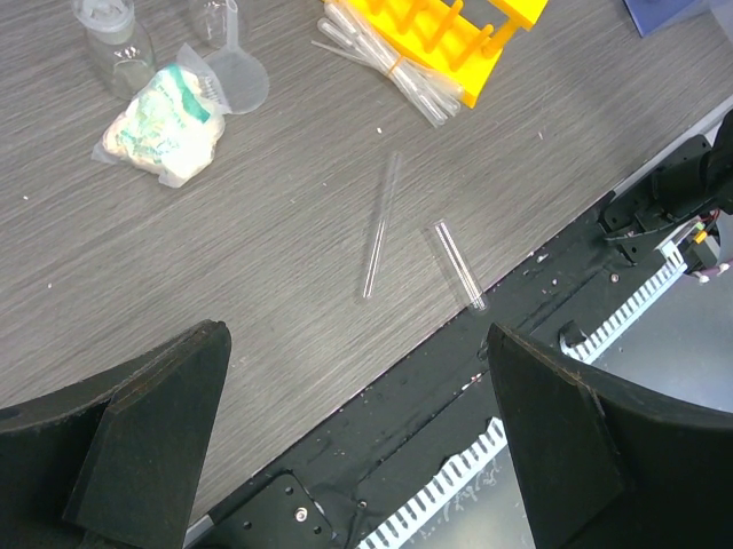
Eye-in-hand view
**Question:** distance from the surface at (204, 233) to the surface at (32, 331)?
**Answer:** 14.6 centimeters

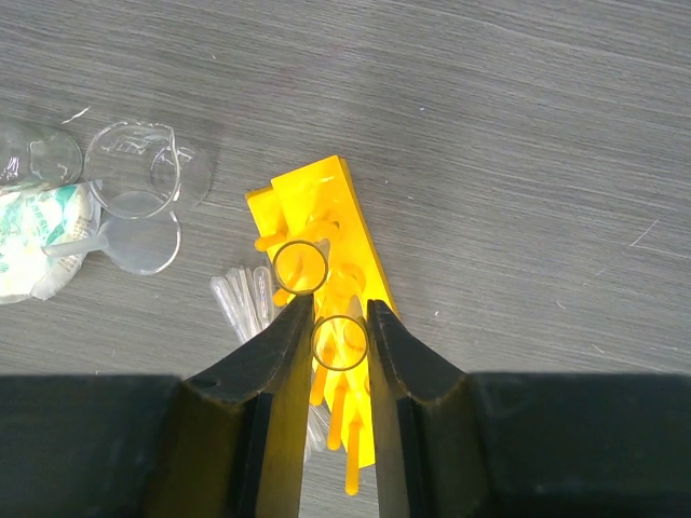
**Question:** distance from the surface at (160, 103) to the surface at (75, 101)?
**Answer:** 6.4 centimeters

